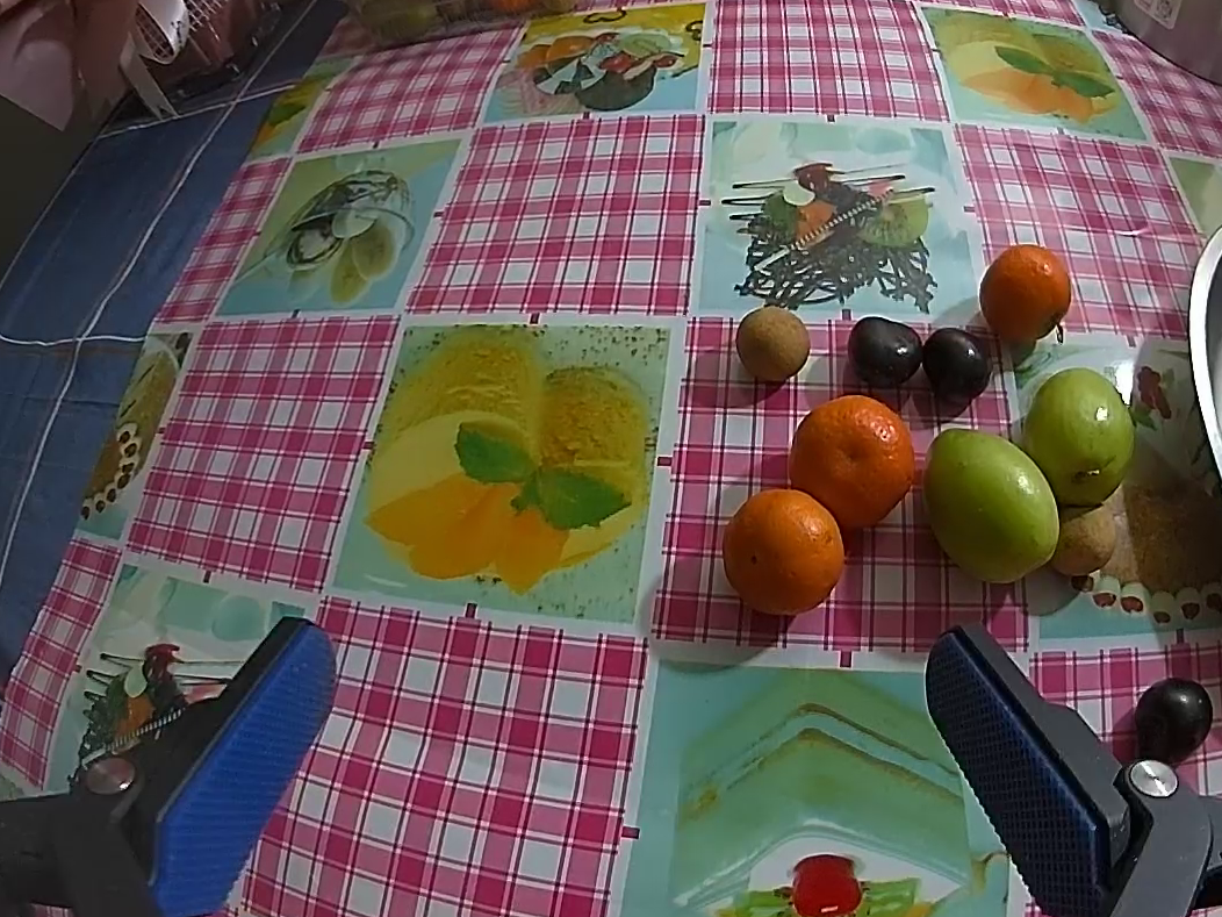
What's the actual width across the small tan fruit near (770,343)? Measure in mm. 26
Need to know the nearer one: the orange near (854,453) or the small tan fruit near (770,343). orange
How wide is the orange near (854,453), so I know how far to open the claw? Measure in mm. 39
